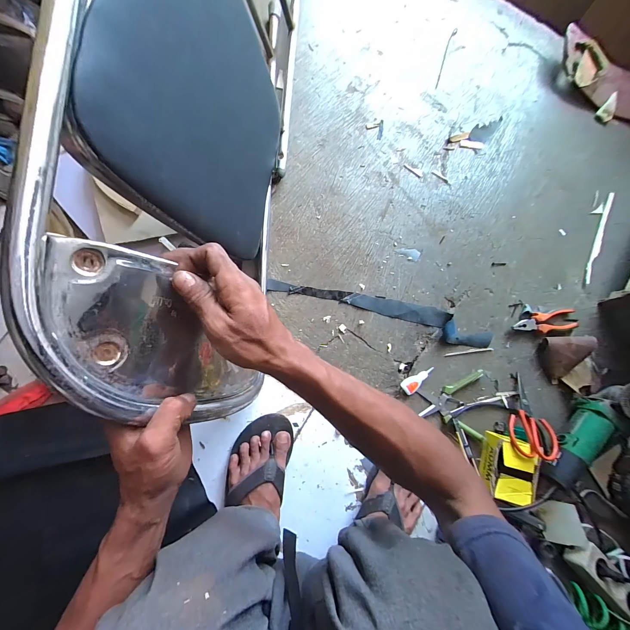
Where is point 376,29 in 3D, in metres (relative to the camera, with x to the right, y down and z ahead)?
(0.159, -0.739, 0.710)

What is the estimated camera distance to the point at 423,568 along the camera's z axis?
19.6cm

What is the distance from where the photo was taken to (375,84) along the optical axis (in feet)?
2.26

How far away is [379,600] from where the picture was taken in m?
0.18

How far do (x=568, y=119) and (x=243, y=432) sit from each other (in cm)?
109.2

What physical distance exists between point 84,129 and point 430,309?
0.62 metres

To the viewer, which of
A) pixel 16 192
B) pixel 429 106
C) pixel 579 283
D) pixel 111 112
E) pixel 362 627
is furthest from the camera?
pixel 429 106

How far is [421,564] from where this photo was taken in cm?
19.8

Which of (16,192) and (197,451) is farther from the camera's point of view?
(197,451)

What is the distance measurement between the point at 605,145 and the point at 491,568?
0.94 m

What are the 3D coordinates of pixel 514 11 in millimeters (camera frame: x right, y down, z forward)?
(535, -816, 737)

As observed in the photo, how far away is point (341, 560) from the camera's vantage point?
8.94 inches

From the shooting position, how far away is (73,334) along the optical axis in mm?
216

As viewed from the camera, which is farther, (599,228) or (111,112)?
(599,228)

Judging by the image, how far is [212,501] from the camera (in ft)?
1.72

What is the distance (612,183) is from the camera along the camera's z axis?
25.31 inches

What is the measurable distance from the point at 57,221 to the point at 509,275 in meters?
0.99

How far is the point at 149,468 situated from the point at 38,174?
24.3 centimetres

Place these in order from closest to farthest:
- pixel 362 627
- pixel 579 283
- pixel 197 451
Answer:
pixel 362 627 → pixel 197 451 → pixel 579 283

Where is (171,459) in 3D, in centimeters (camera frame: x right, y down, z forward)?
(-12.6, 12.7, 24.1)

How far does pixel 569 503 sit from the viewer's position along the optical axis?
0.58 metres

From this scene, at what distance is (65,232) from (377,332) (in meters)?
0.69

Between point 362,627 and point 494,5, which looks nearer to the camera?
point 362,627
